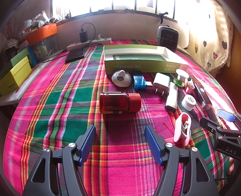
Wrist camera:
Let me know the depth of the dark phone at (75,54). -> 303 millimeters
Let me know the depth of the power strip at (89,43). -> 394 millimeters
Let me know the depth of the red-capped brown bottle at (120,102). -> 118 millimeters
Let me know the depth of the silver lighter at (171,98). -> 147 millimeters
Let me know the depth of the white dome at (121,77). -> 169 millimeters
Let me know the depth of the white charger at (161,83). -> 157 millimeters
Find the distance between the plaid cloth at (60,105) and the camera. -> 150 millimeters
